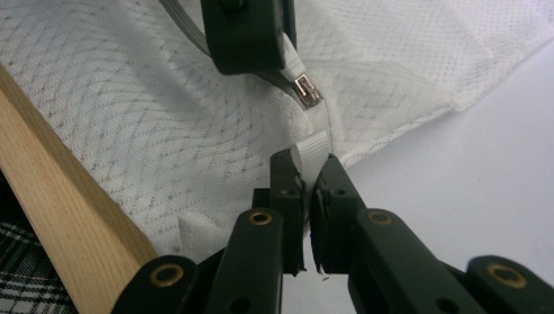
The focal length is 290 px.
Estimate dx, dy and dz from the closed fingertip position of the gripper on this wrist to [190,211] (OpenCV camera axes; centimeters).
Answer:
(-4.6, 1.7, 0.9)

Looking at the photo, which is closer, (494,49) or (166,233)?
(166,233)

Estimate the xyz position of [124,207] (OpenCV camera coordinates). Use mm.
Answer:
(-68, 23, 127)

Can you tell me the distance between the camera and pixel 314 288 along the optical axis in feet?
0.439

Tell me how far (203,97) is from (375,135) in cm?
9.8

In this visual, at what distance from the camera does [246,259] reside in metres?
0.057

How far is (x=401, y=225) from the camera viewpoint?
66mm

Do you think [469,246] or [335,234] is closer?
[335,234]

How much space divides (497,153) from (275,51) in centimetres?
19.4

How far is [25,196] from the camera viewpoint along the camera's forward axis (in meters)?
0.121

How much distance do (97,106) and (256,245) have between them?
0.384 feet

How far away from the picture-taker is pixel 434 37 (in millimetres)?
227

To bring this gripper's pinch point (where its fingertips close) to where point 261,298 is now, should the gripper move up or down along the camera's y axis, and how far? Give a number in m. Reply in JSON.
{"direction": "down", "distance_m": 0.018}

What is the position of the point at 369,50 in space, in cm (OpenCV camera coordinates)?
(6.5, -7.4, 19.8)

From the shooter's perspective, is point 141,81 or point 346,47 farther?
point 346,47

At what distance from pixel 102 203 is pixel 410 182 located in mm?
164

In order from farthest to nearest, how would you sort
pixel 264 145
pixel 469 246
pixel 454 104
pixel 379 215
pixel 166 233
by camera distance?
pixel 454 104, pixel 469 246, pixel 264 145, pixel 166 233, pixel 379 215

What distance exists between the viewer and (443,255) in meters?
0.156

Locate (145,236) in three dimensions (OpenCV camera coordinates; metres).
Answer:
(-0.056, 0.034, 0.121)

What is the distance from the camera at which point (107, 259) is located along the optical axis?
0.395 feet

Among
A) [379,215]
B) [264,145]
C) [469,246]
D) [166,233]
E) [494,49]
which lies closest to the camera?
[379,215]

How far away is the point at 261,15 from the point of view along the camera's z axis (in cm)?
8.1

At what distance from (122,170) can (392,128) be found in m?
0.144

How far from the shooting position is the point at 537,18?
0.904 ft

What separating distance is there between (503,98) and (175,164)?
24.9 cm

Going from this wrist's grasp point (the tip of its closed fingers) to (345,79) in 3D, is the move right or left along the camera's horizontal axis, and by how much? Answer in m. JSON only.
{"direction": "right", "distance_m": 0.031}

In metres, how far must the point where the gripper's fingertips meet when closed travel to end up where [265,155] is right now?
0.027
